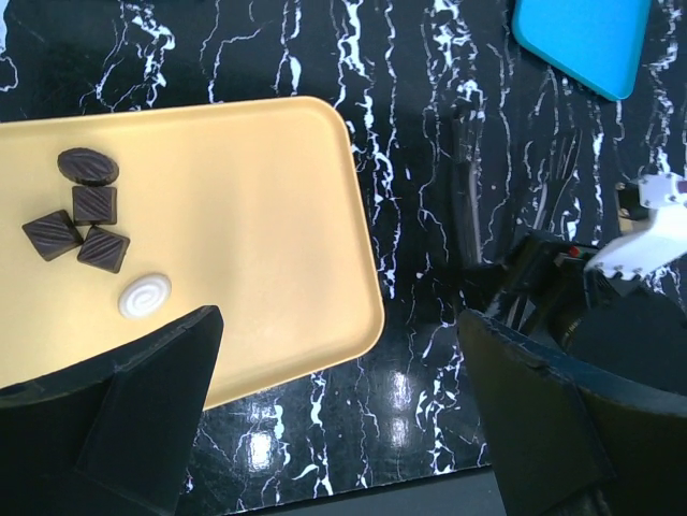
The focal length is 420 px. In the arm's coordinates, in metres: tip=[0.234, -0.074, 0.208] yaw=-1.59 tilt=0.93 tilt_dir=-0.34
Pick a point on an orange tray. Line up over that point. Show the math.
Orange tray: pixel (268, 214)
Going straight down, the gripper lands at: (244, 285)
Gap right in the image: about 0.019 m
Gap up in the image: about 0.057 m
Image right, in the arm's axes = (cos(yaw), sin(yaw)) = (cos(-1.59), sin(-1.59)) = (-0.019, -1.000)
Image up, in the arm's axes = (-sin(yaw), cos(yaw)) = (1.000, -0.019)
Move = gap right * image right + gap up * image up = 0.019 * (-0.019, -1.000) + 0.057 * (1.000, -0.019) = (0.057, -0.020) m
Target = tip + move = (0.234, -0.074) + (0.057, -0.020) = (0.291, -0.094) m
Length of the move = sqrt(0.057^2 + (-0.020)^2) = 0.060 m
Lined up to begin with (within 0.02 m)? 0.060 >= 0.02, so no
